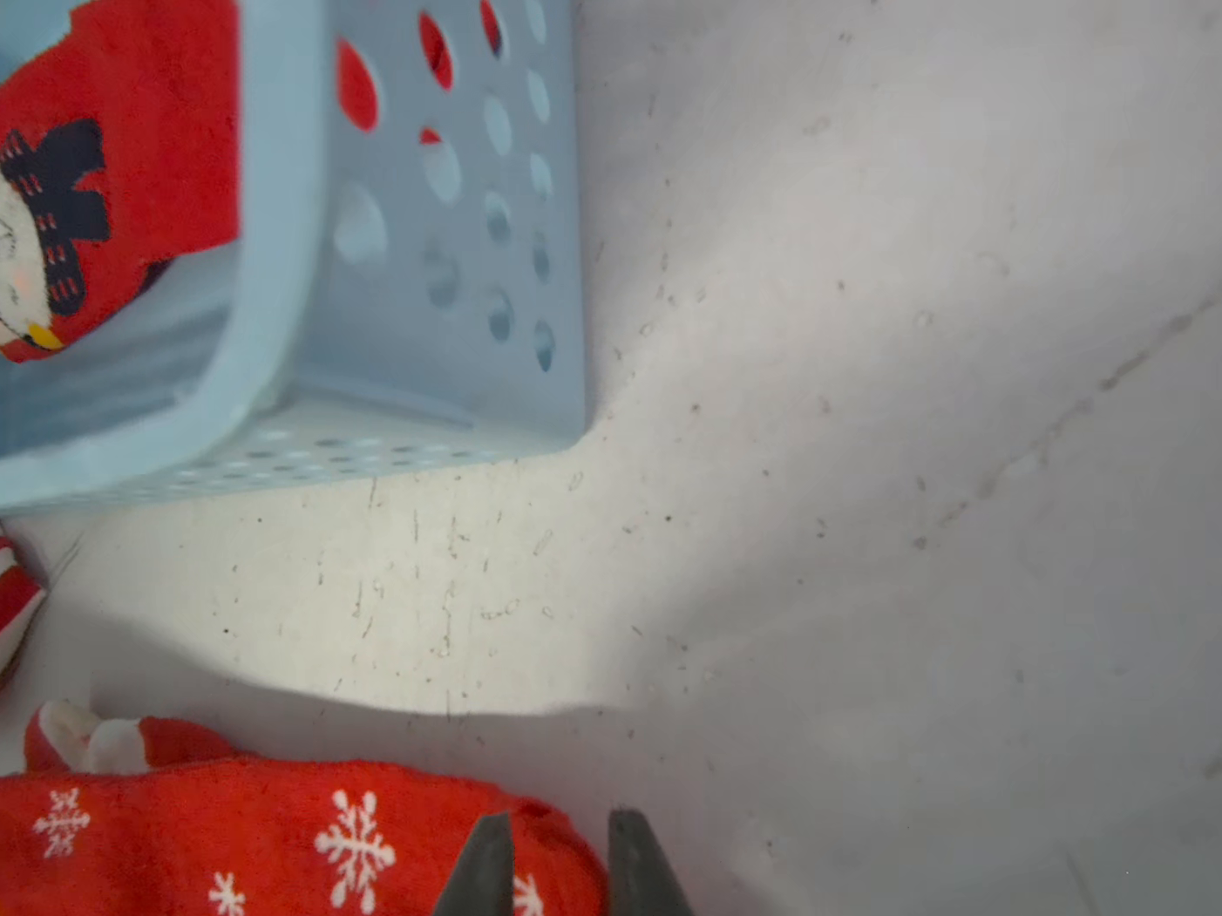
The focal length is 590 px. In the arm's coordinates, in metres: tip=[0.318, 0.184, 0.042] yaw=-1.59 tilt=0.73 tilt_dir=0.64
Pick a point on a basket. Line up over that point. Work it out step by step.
Basket: pixel (363, 342)
Going straight down, the gripper lands at: (624, 789)
Offset right in the picture ≈ 0.000 m
Offset up in the picture ≈ 0.065 m
Picture right, in the arm's axes = (cos(yaw), sin(yaw)) = (cos(-1.59), sin(-1.59)) = (-0.019, -1.000)
Picture up, in the arm's axes = (-sin(yaw), cos(yaw)) = (1.000, -0.019)
Move = offset right · picture right + offset up · picture up = 0.000 · (-0.019, -1.000) + 0.065 · (1.000, -0.019) = (0.065, -0.001) m
Target = tip + move = (0.318, 0.184) + (0.065, -0.001) = (0.383, 0.183) m
Distance to move = √(0.065² + (-0.001)²) = 0.065 m
Lined up to begin with (within 0.02 m)? 0.065 ≥ 0.02, so no
